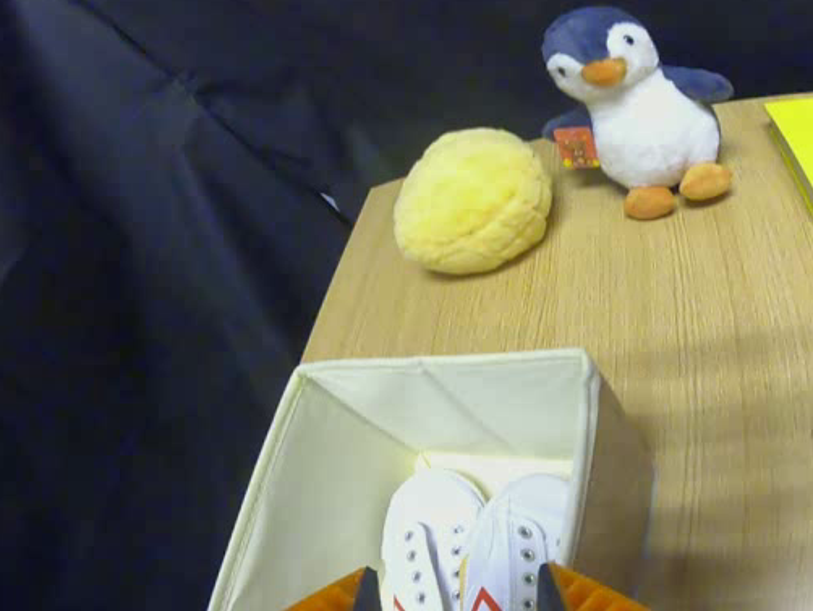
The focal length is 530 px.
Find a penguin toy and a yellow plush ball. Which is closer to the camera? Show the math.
Penguin toy: at (650, 122), depth ≈ 40.0 cm
Yellow plush ball: at (476, 187), depth ≈ 45.3 cm
Compare the depths: 40.0 < 45.3
Closer to the camera: penguin toy
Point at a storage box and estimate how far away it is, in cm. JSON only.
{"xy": [499, 417], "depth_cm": 32.0}
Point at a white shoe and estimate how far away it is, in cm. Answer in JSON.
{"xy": [434, 506], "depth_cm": 35.7}
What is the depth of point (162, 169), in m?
0.781
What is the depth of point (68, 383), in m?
0.702
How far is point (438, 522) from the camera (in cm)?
34.6
